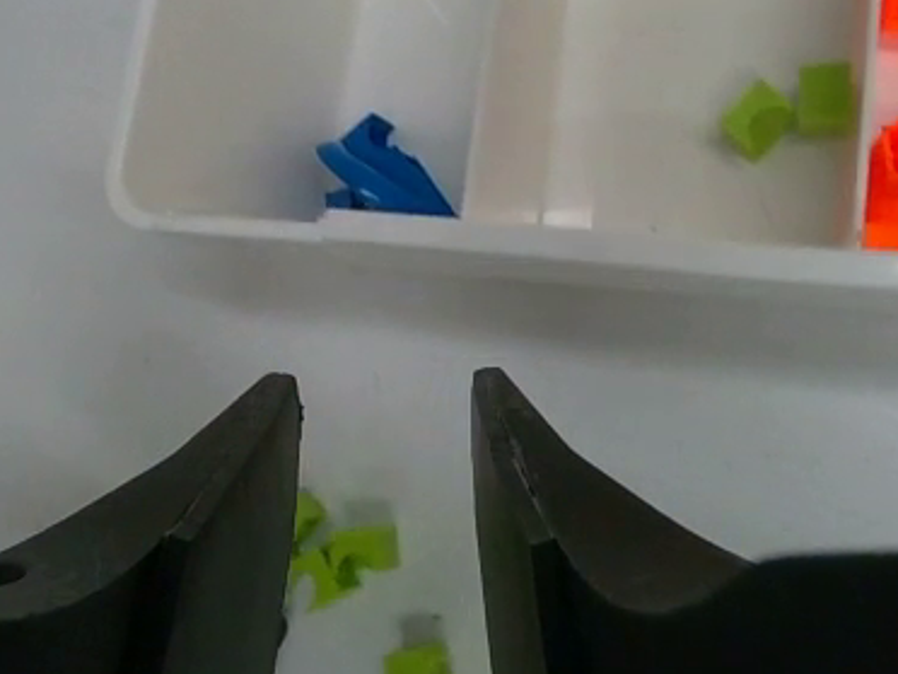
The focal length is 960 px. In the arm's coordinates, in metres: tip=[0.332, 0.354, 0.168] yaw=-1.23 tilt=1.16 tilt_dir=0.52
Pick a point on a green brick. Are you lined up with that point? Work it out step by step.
Green brick: pixel (754, 126)
Spot straight below the gripper: (588, 446)
Offset right in the picture: about 0.054 m
Offset up in the picture: about 0.082 m
Picture right, in the arm's axes = (cos(yaw), sin(yaw)) = (cos(-1.23), sin(-1.23)) = (0.334, -0.942)
Picture up, in the arm's axes = (-sin(yaw), cos(yaw)) = (0.942, 0.334)
Move = offset right * picture right + offset up * picture up = 0.054 * (0.334, -0.942) + 0.082 * (0.942, 0.334) = (0.095, -0.023) m
Target = tip + move = (0.332, 0.354) + (0.095, -0.023) = (0.427, 0.331) m
Distance to move = sqrt(0.095^2 + (-0.023)^2) = 0.098 m
Lined up (within 0.02 m)? 0.098 >= 0.02, so no
